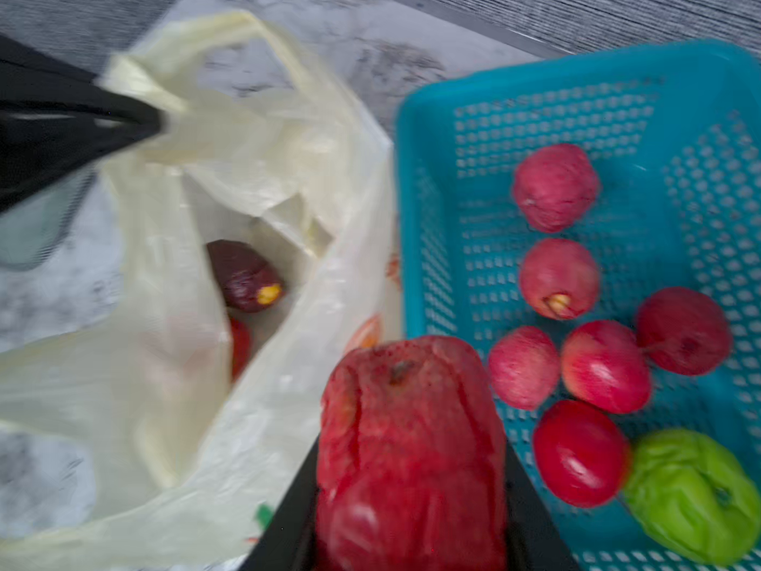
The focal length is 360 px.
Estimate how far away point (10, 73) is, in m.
0.13
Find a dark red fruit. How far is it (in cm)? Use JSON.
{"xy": [243, 276], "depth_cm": 32.1}
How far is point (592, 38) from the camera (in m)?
0.39
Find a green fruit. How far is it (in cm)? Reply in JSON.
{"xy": [695, 495], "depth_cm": 21.3}
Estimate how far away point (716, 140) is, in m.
0.28
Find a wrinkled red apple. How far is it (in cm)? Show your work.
Pixel: (408, 439)
Opposite edges: (318, 459), (505, 459)
Apparent size = 505 - 318 = 187 px
Physical size ≈ 3.4 cm
Distance from the camera = focal length · physical size / apparent size = 360 · 3.4 / 187 = 6.5 cm
